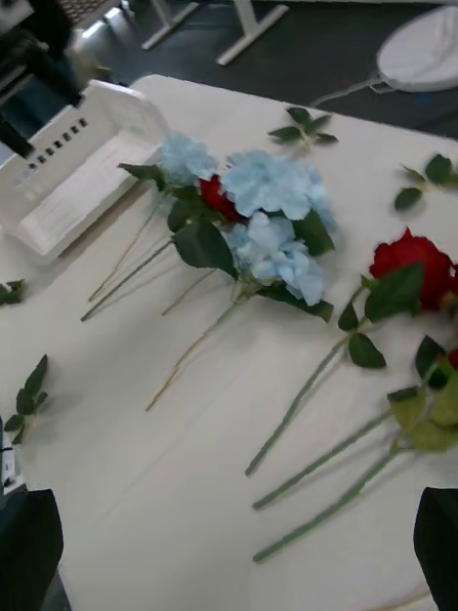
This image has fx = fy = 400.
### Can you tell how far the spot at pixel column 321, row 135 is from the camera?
The spot at pixel column 321, row 135 sits about 25.6 in away.

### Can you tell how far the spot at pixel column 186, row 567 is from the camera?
The spot at pixel column 186, row 567 sits about 15.5 in away.

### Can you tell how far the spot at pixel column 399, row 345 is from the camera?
The spot at pixel column 399, row 345 sits about 16.7 in away.

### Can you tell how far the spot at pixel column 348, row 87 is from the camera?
The spot at pixel column 348, row 87 sits about 74.2 in away.

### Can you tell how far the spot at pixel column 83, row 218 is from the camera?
The spot at pixel column 83, row 218 sits about 29.2 in away.

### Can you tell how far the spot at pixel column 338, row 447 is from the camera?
The spot at pixel column 338, row 447 sits about 15.5 in away.

